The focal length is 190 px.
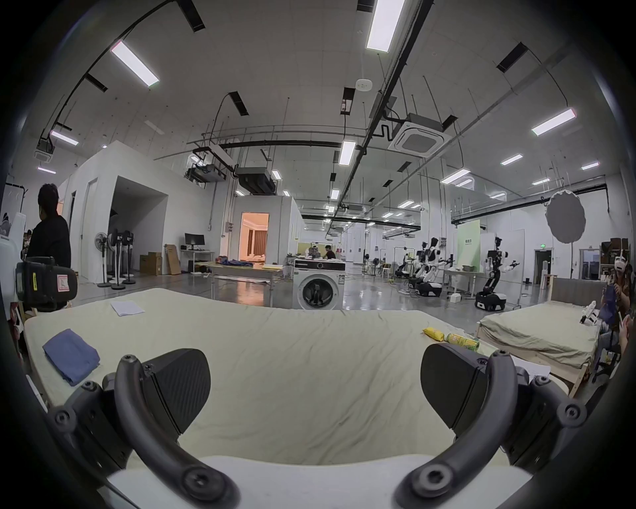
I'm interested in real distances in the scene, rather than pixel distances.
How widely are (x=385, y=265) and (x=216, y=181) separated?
25.269 feet

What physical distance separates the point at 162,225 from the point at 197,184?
2.468 m

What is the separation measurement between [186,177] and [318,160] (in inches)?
221.62

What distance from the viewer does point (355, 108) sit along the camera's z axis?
447.1 cm

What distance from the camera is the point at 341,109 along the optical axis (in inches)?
180.53

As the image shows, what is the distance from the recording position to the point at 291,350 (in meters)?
0.618

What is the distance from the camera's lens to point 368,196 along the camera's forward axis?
9.053m

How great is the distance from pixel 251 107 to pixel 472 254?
7.815 meters

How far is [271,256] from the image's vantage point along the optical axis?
6.972m

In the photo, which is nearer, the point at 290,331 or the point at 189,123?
the point at 290,331

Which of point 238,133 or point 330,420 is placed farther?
point 238,133

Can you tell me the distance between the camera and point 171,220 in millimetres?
4452

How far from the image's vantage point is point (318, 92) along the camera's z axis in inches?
154.41

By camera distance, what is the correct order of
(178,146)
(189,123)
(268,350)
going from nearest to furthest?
(268,350) → (189,123) → (178,146)

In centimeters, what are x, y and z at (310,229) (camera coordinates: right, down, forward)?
(-34.3, -113.0, 824.0)

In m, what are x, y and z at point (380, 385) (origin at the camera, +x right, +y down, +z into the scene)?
(0.175, 0.365, 0.429)

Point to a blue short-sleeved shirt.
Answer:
(71, 355)

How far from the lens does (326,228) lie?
326.14 inches
